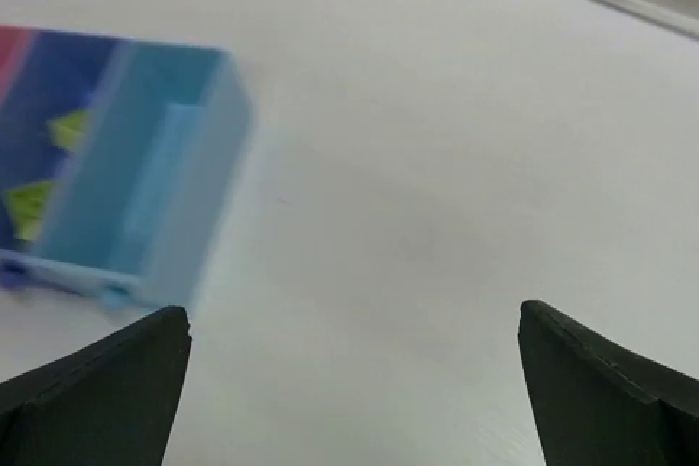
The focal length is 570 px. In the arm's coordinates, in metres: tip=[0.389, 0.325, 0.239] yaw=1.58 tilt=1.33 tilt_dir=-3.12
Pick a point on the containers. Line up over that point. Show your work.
Containers: at (125, 181)
Spot straight below the gripper: (395, 432)
Error right in the picture ≈ -0.190 m
Error up in the picture ≈ 0.177 m
Picture right, in the arm's axes = (cos(yaw), sin(yaw)) = (cos(1.58), sin(1.58)) = (-0.009, 1.000)
Picture up, in the arm's axes = (-sin(yaw), cos(yaw)) = (-1.000, -0.009)
Move = error right × picture right + error up × picture up = -0.190 × (-0.009, 1.000) + 0.177 × (-1.000, -0.009) = (-0.175, -0.192) m
New position = tip + move = (0.389, 0.325) + (-0.175, -0.192) = (0.214, 0.133) m
Length of the move = √((-0.175)² + (-0.192)²) = 0.260 m
Lined up already (within 0.02 m)? 0.260 ≥ 0.02, so no
